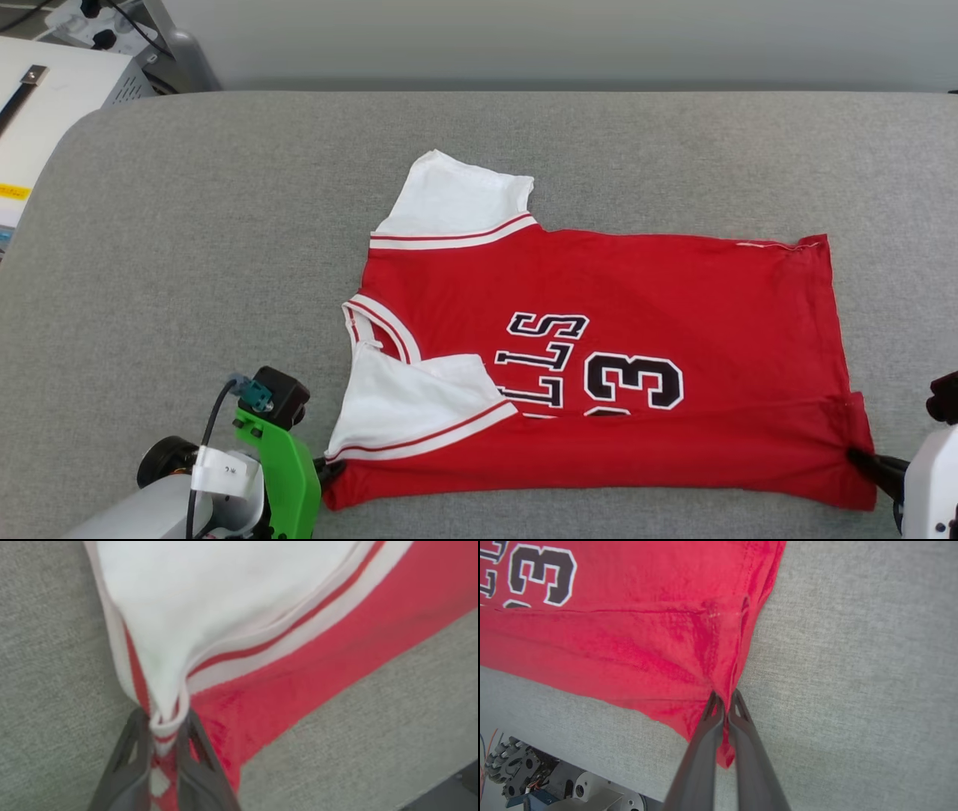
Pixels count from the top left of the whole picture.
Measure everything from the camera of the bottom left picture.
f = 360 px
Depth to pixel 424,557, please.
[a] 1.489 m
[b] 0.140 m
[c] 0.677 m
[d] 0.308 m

b

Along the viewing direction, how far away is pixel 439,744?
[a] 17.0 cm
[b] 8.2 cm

a

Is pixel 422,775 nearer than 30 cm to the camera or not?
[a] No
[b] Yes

b

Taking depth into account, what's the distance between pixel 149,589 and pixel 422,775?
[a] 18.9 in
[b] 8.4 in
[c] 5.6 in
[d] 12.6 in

c

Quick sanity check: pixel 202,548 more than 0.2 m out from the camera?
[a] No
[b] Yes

a

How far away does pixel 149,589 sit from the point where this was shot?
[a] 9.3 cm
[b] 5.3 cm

a

